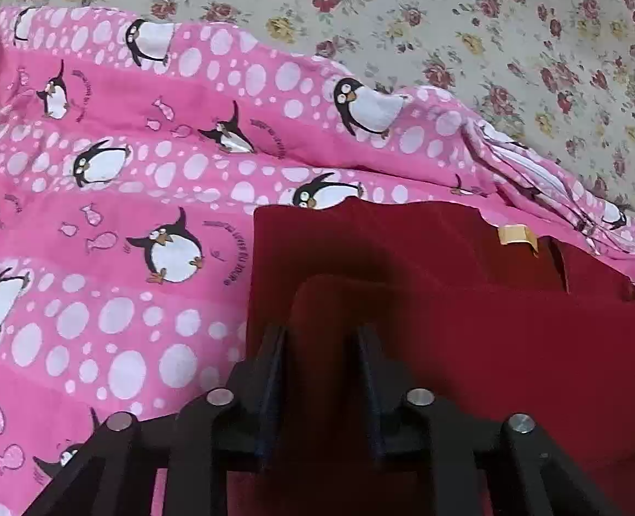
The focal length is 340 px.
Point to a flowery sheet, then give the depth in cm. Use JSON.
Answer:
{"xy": [433, 17], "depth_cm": 22.6}

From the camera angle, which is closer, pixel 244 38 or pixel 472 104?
pixel 244 38

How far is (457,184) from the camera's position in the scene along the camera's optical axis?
25.5 cm

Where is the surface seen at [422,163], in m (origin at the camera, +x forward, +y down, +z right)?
(0.248, -0.074, 0.083)

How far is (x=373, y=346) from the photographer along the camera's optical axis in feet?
0.326

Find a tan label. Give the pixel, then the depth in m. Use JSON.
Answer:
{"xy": [517, 237], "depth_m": 0.237}

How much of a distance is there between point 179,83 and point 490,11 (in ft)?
0.961

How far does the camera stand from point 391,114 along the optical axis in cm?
21.9

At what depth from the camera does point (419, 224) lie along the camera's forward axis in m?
0.213

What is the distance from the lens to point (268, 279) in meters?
0.133

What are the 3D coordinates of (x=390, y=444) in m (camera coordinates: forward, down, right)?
(0.065, 0.041, 0.016)

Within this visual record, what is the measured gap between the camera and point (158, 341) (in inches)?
5.60

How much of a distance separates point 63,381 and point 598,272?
1.275ft

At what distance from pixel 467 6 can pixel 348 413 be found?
0.334 metres

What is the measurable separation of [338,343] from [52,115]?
1.037ft

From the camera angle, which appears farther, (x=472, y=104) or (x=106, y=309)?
(x=472, y=104)

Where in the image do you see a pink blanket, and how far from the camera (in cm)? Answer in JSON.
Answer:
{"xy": [68, 272], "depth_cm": 15.1}

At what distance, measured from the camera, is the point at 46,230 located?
165mm

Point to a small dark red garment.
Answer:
(515, 344)

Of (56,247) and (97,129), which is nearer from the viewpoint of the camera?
(56,247)

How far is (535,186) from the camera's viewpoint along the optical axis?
24.4 centimetres
